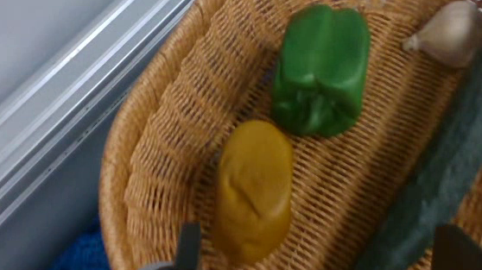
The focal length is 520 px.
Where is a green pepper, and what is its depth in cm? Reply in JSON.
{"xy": [323, 67], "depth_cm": 34.1}
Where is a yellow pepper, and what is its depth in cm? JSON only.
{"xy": [251, 189], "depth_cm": 31.5}
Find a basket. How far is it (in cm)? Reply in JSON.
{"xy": [167, 145], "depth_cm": 36.9}
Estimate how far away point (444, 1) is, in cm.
42.5
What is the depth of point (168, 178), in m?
0.368
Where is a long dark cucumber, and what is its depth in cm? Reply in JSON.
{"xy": [435, 186], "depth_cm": 31.3}
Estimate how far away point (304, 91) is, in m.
0.348
